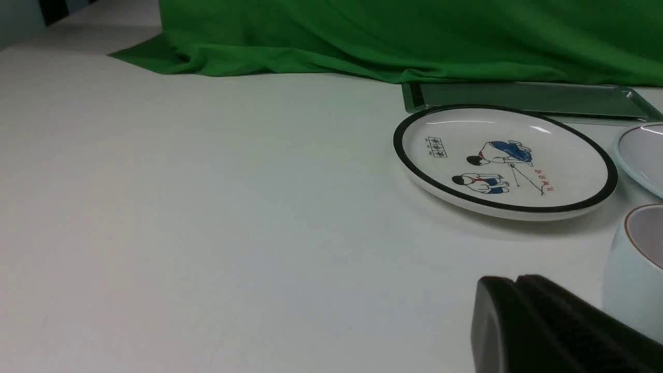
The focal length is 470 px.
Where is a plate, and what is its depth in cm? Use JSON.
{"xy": [505, 162], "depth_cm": 44.3}
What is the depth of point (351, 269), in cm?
33.1
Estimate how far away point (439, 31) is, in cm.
59.4
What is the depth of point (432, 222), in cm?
37.6
